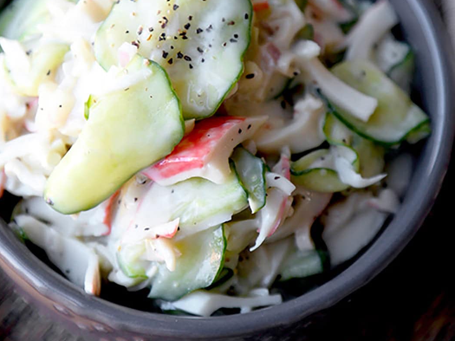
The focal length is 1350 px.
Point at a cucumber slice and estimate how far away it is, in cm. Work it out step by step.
Pixel: (117, 138)
Edges: (58, 210), (167, 78)
Size in pixels = sqrt((167 - 58)**2 + (210 - 78)**2) = 171 px
True size ~ 3.9 cm
Distance from the camera = focal length * true size / size in pixels = 1350 * 3.9 / 171 = 30.8 cm
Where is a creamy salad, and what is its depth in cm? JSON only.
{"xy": [195, 114], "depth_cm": 31.6}
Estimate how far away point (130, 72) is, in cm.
31.2
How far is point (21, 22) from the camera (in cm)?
36.1
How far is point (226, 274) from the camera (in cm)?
32.3
